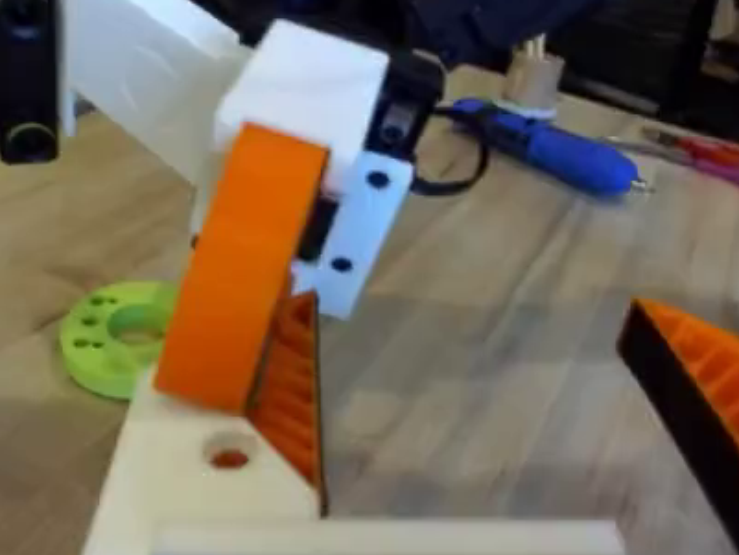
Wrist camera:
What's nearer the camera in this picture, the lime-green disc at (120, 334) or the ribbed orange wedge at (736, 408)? ribbed orange wedge
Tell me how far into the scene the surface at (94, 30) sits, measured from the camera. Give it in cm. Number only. 23.7
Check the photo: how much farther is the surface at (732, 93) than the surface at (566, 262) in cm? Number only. 131.0
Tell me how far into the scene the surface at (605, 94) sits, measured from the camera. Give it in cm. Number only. 176.9
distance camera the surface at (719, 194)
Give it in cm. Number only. 72.7
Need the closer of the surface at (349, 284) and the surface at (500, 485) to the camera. surface at (349, 284)
